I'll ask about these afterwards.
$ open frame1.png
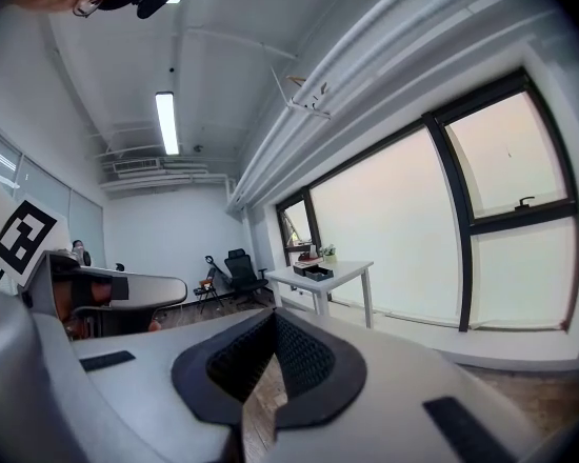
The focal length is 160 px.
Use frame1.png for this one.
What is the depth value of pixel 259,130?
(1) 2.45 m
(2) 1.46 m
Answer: 1
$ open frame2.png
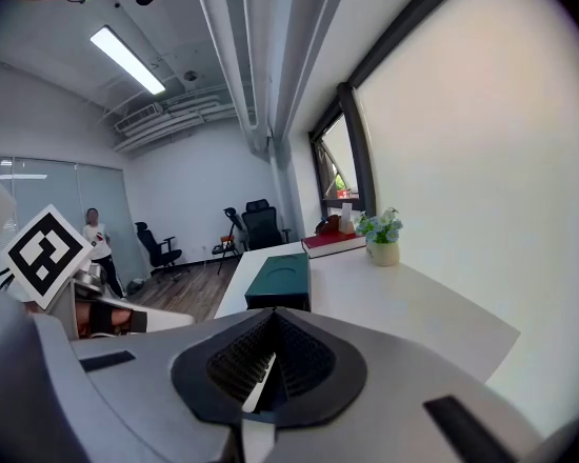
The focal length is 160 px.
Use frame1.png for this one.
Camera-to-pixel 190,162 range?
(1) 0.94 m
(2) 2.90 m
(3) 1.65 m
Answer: 2
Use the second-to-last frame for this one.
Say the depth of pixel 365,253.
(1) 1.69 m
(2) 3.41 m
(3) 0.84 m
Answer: 1
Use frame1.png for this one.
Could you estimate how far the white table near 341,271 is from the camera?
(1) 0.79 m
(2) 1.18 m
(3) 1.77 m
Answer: 2
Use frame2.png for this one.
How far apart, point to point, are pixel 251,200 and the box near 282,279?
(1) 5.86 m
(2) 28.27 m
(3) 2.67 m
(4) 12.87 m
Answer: 3
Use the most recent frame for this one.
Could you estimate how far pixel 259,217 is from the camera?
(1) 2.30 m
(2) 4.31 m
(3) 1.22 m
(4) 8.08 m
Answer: 1
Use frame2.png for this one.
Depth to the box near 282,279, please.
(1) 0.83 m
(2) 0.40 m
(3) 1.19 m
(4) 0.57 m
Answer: 2
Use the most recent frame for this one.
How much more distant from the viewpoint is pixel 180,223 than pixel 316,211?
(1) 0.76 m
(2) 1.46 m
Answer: 1
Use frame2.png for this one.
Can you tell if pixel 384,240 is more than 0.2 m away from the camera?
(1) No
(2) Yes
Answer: 2
